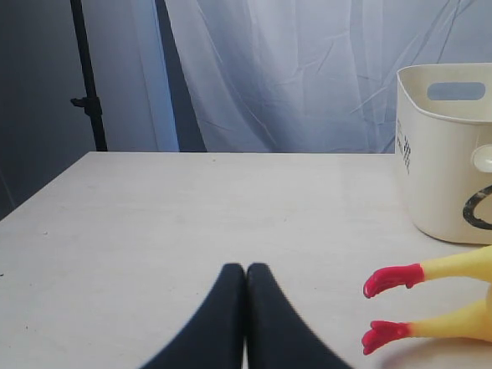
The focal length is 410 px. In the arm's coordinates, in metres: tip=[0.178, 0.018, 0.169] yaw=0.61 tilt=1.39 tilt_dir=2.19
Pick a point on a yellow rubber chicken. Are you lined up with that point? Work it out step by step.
Yellow rubber chicken: pixel (484, 320)
Where the gripper would land, going straight down: below the image
Gap right in the image ≈ 0.174 m
Gap up in the image ≈ 0.133 m
Image right, in the arm's axes = (cos(yaw), sin(yaw)) = (cos(0.61), sin(0.61)) = (0.820, 0.573)
Image up, in the arm's axes = (-sin(yaw), cos(yaw)) = (-0.573, 0.820)
Move = gap right · image right + gap up · image up = 0.174 · (0.820, 0.573) + 0.133 · (-0.573, 0.820) = (0.066, 0.209) m
Goal = tip + move = (0.178, 0.018) + (0.066, 0.209) = (0.244, 0.227) m
Length of the move = √(0.066² + 0.209²) = 0.219 m
Lined up (within 0.02 m)? 0.219 ≥ 0.02, so no
